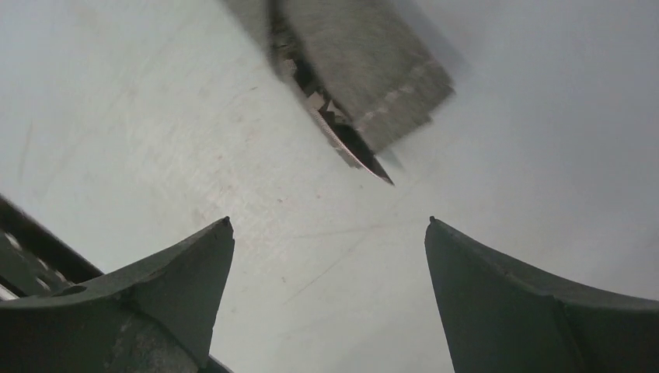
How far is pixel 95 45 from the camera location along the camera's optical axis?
0.823 ft

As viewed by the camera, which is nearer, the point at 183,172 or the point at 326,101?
the point at 326,101

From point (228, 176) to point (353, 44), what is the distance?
0.14 metres

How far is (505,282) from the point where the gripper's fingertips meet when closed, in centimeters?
8.2

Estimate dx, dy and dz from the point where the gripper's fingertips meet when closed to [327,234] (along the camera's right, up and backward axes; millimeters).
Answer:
(-3, -25, -144)

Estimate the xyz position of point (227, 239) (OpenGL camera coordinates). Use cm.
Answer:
(-4.4, -2.2, -13.9)

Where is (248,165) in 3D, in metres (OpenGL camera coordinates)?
(-0.069, 0.017, -0.276)

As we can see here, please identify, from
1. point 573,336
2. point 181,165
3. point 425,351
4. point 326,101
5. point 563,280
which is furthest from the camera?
point 425,351

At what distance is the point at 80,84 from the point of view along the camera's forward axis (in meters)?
0.26

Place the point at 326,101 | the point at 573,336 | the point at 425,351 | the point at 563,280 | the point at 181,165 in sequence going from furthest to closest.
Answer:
the point at 425,351 > the point at 181,165 > the point at 326,101 > the point at 563,280 > the point at 573,336

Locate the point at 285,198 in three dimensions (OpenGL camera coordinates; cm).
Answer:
(-3.9, -1.0, -28.4)

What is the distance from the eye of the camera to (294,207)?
11.25 inches

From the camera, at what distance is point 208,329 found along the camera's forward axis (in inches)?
4.66

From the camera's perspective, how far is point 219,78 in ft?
0.84

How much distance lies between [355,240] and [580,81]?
0.22m

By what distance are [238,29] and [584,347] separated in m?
0.27

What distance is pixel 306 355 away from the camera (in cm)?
32.8

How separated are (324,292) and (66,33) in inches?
11.53

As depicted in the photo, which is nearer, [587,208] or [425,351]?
[587,208]

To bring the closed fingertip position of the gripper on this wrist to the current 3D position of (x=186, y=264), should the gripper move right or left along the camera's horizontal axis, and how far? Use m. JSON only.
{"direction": "left", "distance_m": 0.042}

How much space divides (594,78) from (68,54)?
15.97 inches

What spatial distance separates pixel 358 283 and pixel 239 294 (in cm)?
11.0

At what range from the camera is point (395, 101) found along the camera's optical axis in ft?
0.75

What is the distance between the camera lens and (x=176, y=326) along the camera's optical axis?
0.306 ft

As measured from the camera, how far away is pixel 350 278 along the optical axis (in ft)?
1.00

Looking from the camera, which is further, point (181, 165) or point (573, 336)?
point (181, 165)

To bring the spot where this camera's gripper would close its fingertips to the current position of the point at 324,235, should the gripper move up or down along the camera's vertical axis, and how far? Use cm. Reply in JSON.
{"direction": "down", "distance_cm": 2.5}
